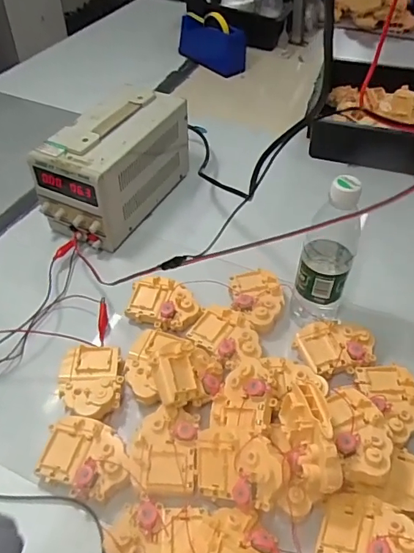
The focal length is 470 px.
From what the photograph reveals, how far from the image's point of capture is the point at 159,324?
0.633 meters

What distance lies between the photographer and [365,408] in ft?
1.667

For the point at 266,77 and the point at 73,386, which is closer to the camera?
the point at 73,386

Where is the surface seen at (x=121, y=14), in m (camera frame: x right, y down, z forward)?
(-0.264, -0.814, 1.448)

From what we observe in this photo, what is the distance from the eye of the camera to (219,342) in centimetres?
59.8

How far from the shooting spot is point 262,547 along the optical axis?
1.410ft

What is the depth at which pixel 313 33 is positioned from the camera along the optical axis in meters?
1.403

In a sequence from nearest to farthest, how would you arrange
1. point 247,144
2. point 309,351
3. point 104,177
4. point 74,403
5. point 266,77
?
point 74,403 < point 309,351 < point 104,177 < point 247,144 < point 266,77

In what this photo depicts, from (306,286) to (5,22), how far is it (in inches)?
87.16

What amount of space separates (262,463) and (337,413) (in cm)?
10.8

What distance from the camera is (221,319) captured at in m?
0.619

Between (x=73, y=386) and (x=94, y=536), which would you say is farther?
(x=73, y=386)

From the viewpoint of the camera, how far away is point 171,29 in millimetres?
1558

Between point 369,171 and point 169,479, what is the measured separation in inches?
27.84

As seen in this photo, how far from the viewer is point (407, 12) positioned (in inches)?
56.27

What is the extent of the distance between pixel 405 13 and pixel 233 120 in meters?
0.712

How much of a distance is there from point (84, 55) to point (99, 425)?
120.5 centimetres

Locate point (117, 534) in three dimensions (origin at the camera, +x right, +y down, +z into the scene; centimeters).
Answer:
(-8.2, 23.7, 43.7)

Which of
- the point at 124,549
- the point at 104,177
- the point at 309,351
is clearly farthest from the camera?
the point at 104,177

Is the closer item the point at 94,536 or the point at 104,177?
the point at 94,536

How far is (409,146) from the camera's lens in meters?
0.870

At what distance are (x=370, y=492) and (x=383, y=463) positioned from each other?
34 mm

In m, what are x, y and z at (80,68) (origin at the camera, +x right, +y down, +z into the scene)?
(-0.367, -0.603, 1.354)
